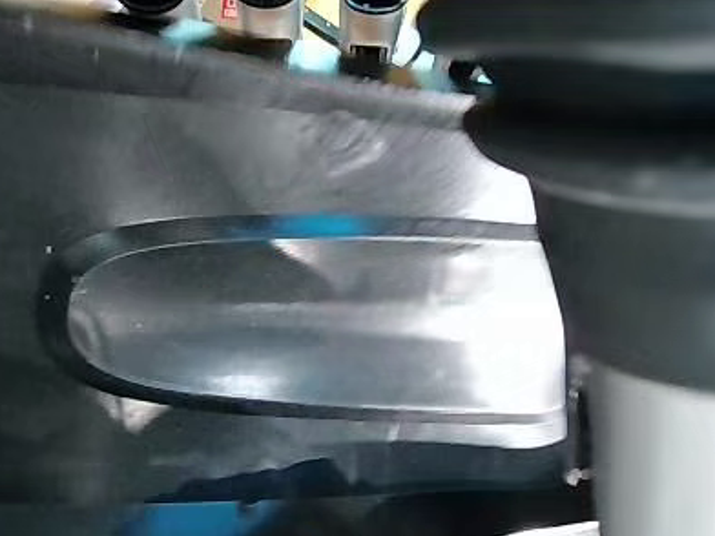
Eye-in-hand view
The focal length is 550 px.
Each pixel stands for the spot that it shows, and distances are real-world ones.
Let me check the distance from pixel [405, 113] to pixel [502, 380]. No need to be exact.
Approx. 9 cm
From the camera's point of view, which is nearer: pixel [179, 8] or pixel [564, 442]?
Pixel [179, 8]
How far is pixel [51, 230] from me, looking through this camera? No need to be exact.
Approx. 13 cm
Is pixel [135, 168] out past 27 cm from the camera? (yes/no)
No
What distance is pixel [405, 113] from the camera at? No need to be exact.
Approx. 12 cm
Which has the larger depth value, pixel [309, 119] or pixel [502, 380]?
Pixel [502, 380]
